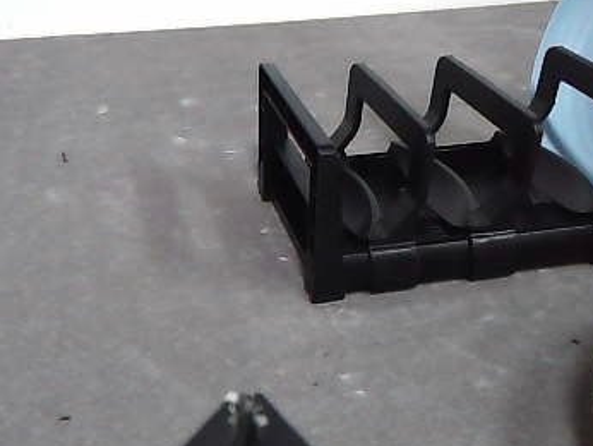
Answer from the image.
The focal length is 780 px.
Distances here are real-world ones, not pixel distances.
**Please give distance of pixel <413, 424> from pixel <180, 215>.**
About 19.5 cm

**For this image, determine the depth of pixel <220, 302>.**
About 36.5 cm

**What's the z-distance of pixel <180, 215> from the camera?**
About 43.8 cm

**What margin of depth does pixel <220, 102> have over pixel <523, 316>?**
About 23.2 cm

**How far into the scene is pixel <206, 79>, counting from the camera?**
About 63.7 cm

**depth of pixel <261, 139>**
About 44.9 cm

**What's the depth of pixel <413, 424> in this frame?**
About 30.0 cm

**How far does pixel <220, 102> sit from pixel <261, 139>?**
About 15.7 cm

